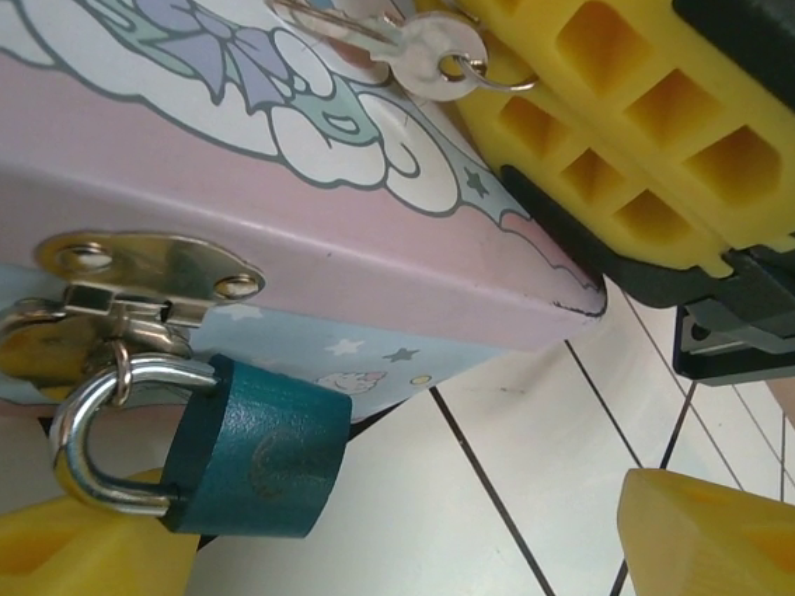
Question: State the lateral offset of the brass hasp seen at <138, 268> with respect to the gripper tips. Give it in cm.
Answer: left 3.1 centimetres

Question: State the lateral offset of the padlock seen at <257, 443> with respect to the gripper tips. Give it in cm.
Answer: left 2.2 centimetres

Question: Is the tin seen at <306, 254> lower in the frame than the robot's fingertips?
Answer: no

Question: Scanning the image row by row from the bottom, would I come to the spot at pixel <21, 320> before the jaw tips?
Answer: no

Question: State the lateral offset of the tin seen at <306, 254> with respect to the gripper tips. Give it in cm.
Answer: left 1.3 centimetres

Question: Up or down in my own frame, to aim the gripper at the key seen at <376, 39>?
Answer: up

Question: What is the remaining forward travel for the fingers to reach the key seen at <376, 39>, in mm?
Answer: 19 millimetres

